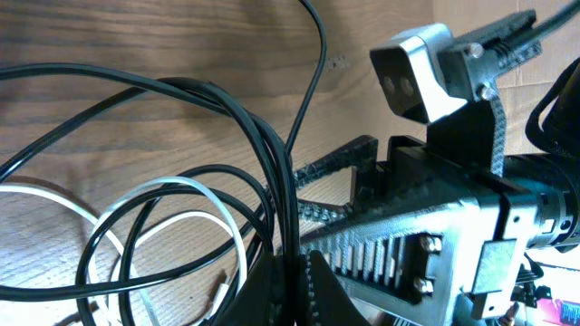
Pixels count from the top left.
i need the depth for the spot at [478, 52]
around 117mm
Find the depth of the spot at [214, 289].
around 240mm
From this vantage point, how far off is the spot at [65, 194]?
around 161mm
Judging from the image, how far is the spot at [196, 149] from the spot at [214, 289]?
around 115mm
